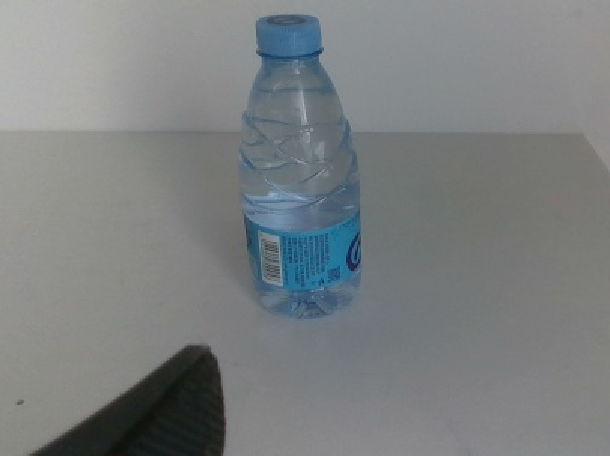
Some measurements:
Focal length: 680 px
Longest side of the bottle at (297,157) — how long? Approximately 16.5 cm.
